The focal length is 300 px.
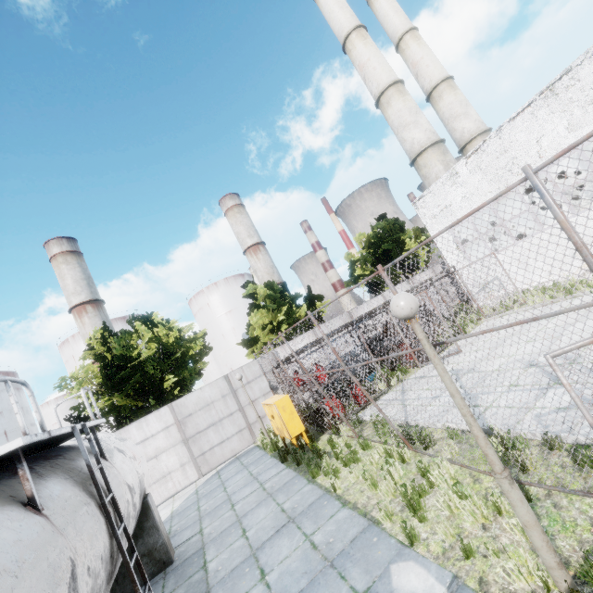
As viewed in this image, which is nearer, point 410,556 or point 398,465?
point 410,556

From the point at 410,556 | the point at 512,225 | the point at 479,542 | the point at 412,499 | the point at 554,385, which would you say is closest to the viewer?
the point at 479,542

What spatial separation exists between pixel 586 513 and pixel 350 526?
3614 mm

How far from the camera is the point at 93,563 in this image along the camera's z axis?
379cm

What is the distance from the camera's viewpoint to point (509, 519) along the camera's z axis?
12.5 feet

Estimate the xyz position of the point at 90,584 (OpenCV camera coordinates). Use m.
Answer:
(-2.49, 3.48, 3.58)

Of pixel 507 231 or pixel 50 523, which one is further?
pixel 507 231

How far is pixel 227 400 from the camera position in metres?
15.2

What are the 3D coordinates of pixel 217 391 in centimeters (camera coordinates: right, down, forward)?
(-404, 484, 1511)

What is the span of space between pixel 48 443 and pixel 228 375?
10.3 metres

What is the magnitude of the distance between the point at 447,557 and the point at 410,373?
30.9 ft

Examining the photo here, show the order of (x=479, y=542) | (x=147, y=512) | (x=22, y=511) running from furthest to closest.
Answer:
(x=147, y=512)
(x=479, y=542)
(x=22, y=511)

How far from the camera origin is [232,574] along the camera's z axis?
6012 mm

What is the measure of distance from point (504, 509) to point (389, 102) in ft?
92.5

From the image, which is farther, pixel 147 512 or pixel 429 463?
pixel 147 512

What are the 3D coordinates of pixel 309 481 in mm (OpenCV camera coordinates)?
(345, 5104, 8188)

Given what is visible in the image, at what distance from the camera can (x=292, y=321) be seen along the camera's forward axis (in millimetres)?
18625

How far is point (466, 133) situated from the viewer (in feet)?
88.1

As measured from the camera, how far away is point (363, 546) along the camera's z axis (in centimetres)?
499

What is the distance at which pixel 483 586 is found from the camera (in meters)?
3.49

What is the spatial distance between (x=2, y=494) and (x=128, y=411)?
597 inches

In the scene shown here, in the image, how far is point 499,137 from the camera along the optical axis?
14.1m

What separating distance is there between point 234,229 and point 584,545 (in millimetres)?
72042
